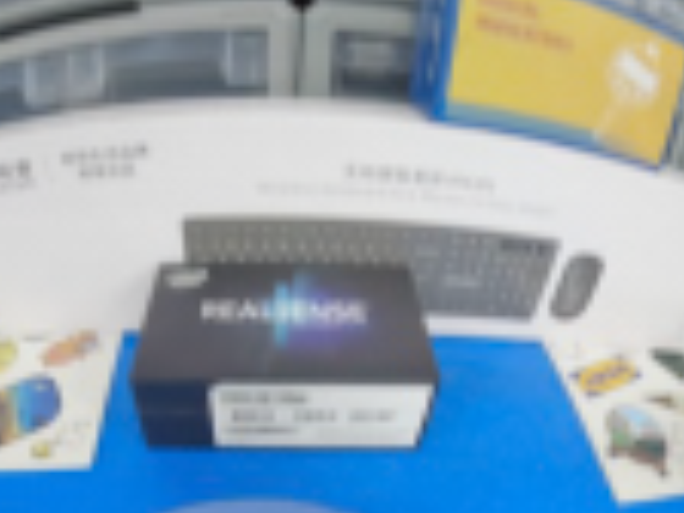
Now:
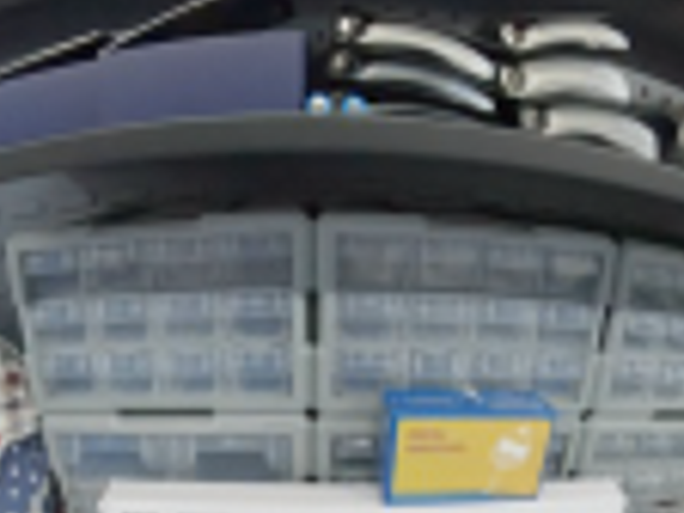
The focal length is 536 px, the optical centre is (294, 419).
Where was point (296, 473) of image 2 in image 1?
[272, 88]
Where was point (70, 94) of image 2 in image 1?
out of view
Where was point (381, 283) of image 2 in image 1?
out of view
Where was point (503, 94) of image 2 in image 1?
out of view
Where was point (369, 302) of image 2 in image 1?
out of view
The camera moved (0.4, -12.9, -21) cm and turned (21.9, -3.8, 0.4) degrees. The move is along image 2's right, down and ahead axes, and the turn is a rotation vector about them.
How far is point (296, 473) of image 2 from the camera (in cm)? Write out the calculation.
Match in image 1: (272, 88)
Lens distortion: too large to triangulate
Depth ~ 53.2 cm
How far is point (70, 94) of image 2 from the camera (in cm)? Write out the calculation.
Match in image 1: out of view, so can't triangulate
Depth ~ 31.2 cm
